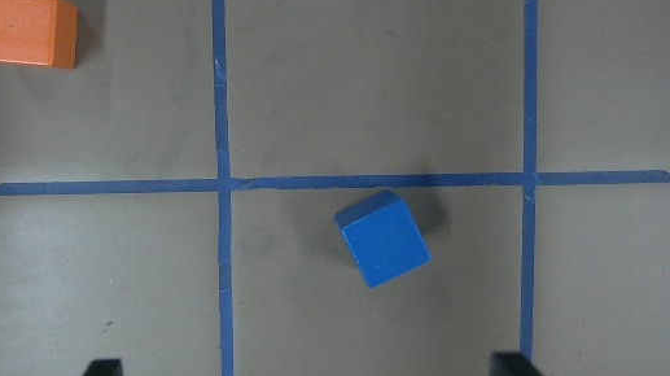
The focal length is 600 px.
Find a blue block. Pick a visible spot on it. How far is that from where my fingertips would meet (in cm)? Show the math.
Where the fingertips would meet: at (302, 368), depth ≈ 16.0 cm
Blue block: at (380, 230), depth ≈ 42.3 cm
Ahead = object depth - fingertip depth = 42.3 - 16.0 = 26.3 cm
Right of the fingertips ≈ 7.4 cm
Down from the fingertips ≈ -0.3 cm
Distance = √(ahead² + right² + down²) = √(26.3² + 7.4² + (-0.3)²) = 27.3 cm
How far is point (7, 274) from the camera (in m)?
0.480
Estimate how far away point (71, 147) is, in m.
0.471
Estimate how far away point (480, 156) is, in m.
0.469
